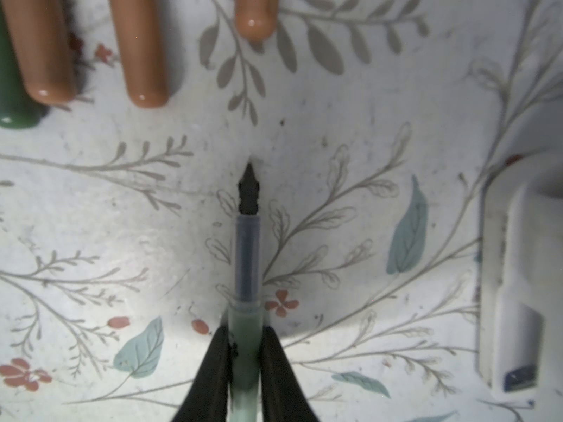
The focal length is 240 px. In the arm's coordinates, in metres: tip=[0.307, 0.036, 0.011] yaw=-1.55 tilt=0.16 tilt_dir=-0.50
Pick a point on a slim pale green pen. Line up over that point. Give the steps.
Slim pale green pen: at (245, 311)
Spot straight below the gripper: (249, 341)
Error right in the picture: about -0.003 m
Error up in the picture: about 0.021 m
Picture right, in the arm's axes = (cos(yaw), sin(yaw)) = (cos(-1.55), sin(-1.55)) = (0.021, -1.000)
Picture up, in the arm's axes = (-sin(yaw), cos(yaw)) = (1.000, 0.021)
Move = error right * picture right + error up * picture up = -0.003 * (0.021, -1.000) + 0.021 * (1.000, 0.021) = (0.021, 0.003) m
Target = tip + move = (0.307, 0.036) + (0.021, 0.003) = (0.328, 0.039) m
Length of the move = sqrt(0.021^2 + 0.003^2) = 0.021 m
Lined up to begin with (within 0.02 m)? 0.021 >= 0.02, so no
